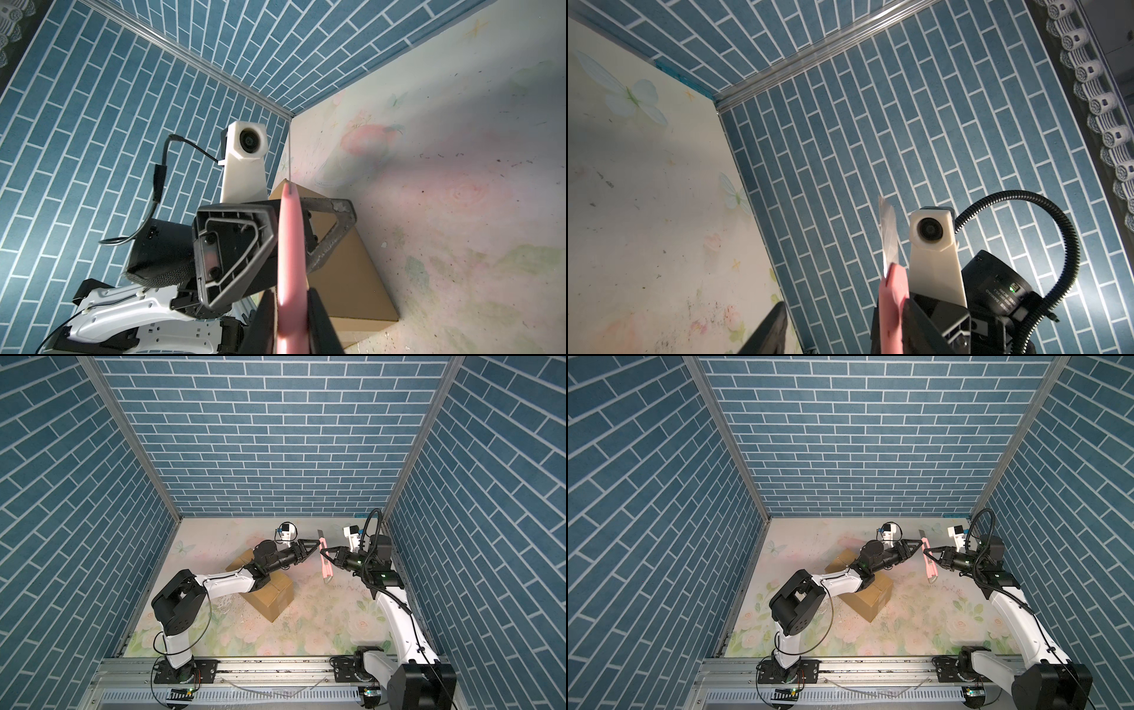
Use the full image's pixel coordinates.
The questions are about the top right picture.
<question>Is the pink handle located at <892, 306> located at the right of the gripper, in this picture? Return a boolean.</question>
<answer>true</answer>
